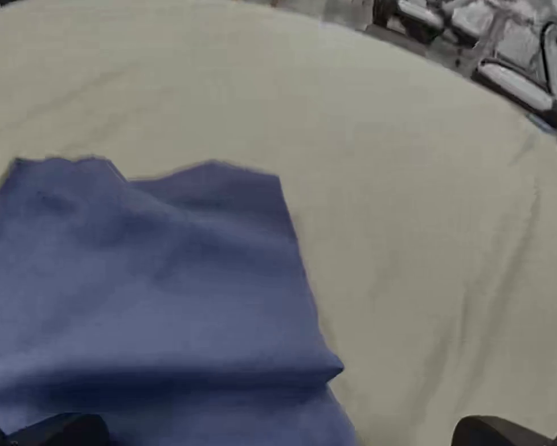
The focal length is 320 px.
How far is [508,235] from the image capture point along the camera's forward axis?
0.672 ft

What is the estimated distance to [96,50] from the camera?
31.7 cm

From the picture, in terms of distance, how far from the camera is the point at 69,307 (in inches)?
3.72

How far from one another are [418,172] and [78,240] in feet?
0.736

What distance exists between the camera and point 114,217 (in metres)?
0.118

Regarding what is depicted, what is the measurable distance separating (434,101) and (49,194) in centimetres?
40.4

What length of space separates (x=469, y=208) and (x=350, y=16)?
3.700m

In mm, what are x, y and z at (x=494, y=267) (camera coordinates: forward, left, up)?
(179, -140, -25)

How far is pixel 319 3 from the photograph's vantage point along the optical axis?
3411mm

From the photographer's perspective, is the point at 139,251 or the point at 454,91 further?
the point at 454,91

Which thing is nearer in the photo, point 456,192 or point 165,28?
point 456,192

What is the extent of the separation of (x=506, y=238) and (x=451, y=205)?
0.051m

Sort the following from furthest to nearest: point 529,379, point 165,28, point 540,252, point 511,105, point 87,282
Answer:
1. point 511,105
2. point 165,28
3. point 540,252
4. point 529,379
5. point 87,282

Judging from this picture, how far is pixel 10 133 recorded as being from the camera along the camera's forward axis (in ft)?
0.639

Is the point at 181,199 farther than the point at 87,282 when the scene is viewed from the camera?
Yes

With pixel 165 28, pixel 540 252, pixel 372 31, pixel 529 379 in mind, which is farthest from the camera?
pixel 372 31

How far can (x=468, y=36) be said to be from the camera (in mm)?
3179

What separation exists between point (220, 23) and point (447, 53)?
3.347 m

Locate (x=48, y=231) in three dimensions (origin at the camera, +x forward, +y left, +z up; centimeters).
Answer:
(11.5, 9.7, 0.0)

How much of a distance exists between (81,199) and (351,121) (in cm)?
21.5

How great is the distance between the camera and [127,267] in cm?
10.9

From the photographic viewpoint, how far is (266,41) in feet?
1.275

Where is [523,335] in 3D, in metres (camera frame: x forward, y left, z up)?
(0.147, -0.145, -0.061)
